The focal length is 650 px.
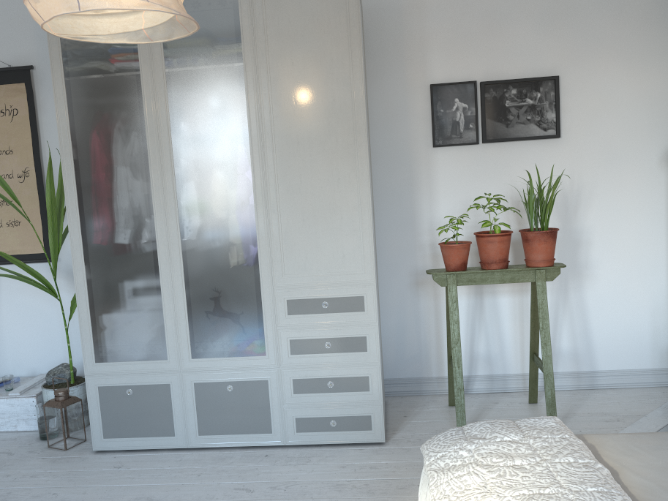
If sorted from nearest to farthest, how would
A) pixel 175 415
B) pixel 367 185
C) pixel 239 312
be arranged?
pixel 367 185 < pixel 175 415 < pixel 239 312

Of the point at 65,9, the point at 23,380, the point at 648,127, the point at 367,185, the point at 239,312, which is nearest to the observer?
the point at 65,9

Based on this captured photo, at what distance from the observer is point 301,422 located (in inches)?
121

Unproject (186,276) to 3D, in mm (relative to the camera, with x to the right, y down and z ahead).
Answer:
(-1335, 238, 5849)

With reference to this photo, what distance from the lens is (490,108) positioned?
3552 millimetres

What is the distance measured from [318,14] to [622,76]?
1737 millimetres

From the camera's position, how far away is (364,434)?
10.0ft

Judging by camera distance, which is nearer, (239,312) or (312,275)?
(312,275)

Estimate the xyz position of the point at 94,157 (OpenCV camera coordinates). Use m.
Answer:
(-2.18, -0.84, 5.87)

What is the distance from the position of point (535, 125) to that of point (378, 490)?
2.10 m

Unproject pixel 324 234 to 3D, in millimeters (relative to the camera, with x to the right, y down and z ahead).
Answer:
(-44, -74, 2970)

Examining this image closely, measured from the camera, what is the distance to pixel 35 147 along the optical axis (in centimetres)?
376

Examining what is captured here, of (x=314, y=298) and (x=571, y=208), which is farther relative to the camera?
(x=571, y=208)

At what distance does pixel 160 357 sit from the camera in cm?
574

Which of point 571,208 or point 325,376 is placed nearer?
point 325,376

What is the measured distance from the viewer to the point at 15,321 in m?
3.92

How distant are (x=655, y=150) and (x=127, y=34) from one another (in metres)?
3.02

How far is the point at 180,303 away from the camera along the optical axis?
3.06m

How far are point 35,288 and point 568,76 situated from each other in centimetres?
330

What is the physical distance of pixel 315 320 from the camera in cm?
301

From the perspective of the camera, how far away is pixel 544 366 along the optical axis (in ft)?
10.2

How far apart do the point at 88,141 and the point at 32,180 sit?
7.84ft

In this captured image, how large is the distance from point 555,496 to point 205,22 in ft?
18.5
